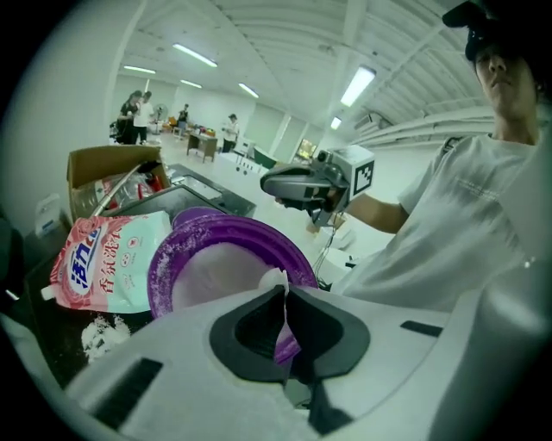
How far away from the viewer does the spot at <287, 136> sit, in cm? 498.0 cm
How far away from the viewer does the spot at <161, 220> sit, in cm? 20.7 cm
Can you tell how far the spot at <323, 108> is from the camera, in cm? 299.7 cm
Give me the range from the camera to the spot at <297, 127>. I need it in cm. 476.4 cm
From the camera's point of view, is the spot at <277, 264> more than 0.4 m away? no
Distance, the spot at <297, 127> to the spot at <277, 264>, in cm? 612.3 cm
